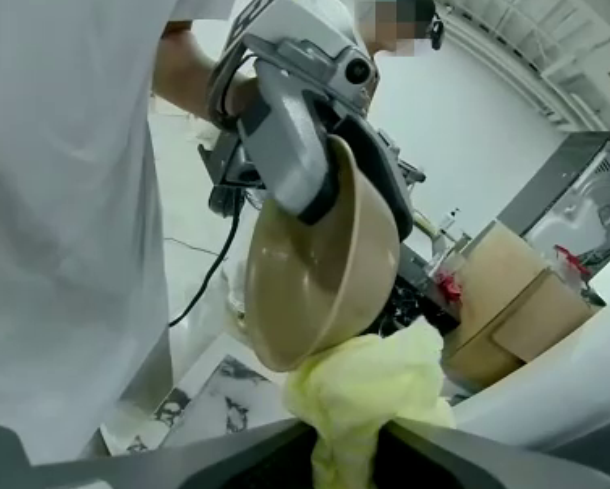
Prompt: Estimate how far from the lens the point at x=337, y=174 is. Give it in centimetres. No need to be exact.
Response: It's 9 cm away.

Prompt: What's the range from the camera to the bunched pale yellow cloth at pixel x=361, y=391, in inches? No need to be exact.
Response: Roughly 3 in from the viewpoint.

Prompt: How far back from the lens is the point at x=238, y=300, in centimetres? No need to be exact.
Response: Estimated at 125 cm.

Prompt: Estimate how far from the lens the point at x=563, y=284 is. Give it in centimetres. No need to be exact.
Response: Looks like 43 cm.

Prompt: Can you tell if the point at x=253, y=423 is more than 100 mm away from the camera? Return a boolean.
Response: true

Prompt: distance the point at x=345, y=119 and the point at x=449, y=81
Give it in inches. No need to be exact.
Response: Approximately 129 in.

